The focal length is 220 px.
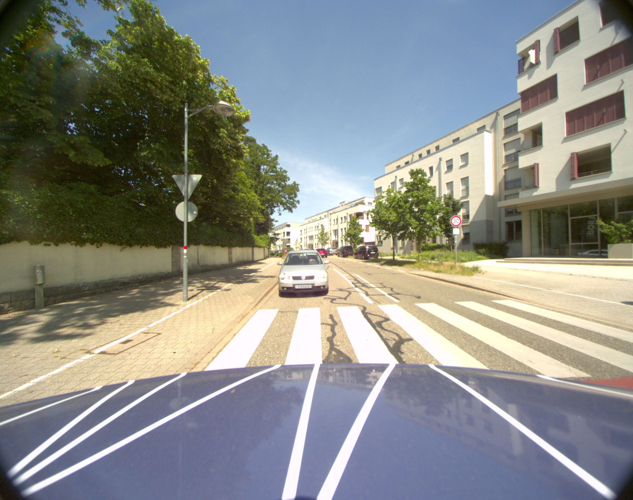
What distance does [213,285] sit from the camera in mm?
9263

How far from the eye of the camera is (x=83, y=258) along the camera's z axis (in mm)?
6809

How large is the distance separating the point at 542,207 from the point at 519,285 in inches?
479

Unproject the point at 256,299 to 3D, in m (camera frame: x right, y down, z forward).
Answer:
(-1.94, 1.48, 7.05)

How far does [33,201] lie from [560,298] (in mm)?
14138

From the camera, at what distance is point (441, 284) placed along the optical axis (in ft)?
29.8

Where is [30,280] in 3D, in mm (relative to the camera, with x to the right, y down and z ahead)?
(-7305, 701, 5653)

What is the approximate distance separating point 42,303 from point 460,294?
468 inches

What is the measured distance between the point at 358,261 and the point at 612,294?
728 inches

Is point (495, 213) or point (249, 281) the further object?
point (495, 213)

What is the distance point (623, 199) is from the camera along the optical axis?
43.3ft

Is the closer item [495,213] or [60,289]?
[60,289]

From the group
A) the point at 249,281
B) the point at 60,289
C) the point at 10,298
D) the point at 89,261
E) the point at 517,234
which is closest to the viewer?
the point at 10,298

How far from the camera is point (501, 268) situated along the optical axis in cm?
1323

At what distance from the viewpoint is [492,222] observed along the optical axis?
25.0 meters

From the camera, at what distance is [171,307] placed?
628cm

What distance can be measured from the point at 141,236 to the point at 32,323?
402 cm

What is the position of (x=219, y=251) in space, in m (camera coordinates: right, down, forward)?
(-6.53, -0.09, 14.81)

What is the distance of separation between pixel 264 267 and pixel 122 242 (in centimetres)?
1015

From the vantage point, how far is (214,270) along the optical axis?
13.9m

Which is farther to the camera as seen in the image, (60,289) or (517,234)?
(517,234)

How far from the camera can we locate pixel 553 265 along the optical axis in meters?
12.7

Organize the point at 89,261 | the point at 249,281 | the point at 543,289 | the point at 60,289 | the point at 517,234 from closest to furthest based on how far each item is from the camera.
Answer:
1. the point at 60,289
2. the point at 89,261
3. the point at 543,289
4. the point at 249,281
5. the point at 517,234
